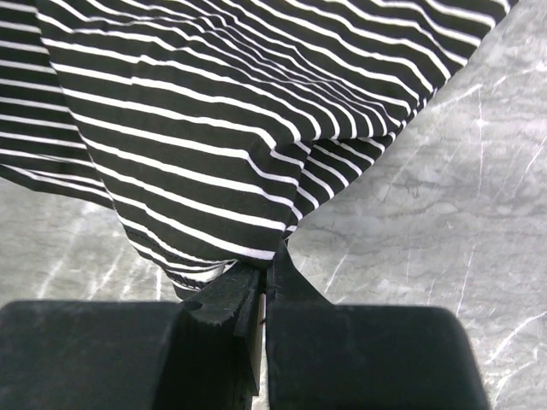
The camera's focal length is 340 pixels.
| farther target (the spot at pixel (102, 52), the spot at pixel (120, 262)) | The spot at pixel (120, 262) |
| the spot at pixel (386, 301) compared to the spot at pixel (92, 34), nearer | The spot at pixel (92, 34) |
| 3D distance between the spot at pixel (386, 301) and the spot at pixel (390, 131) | 0.118 m |
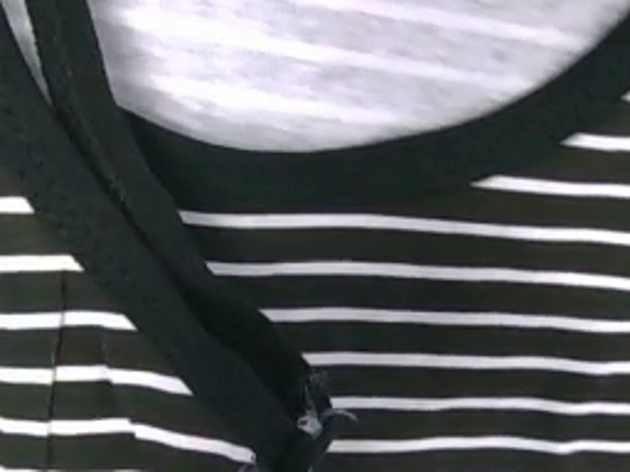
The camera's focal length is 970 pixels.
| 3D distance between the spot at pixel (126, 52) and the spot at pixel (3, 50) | 0.020 m |
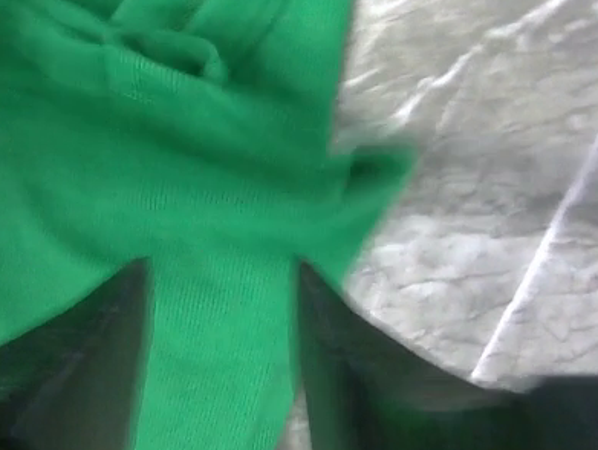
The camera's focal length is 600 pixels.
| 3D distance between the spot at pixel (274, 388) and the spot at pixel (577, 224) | 0.119 m |
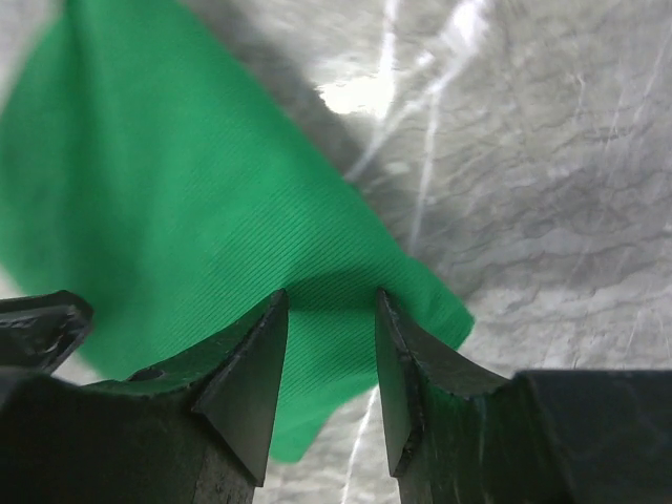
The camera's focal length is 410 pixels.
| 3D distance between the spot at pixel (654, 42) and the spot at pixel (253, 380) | 0.155 m |
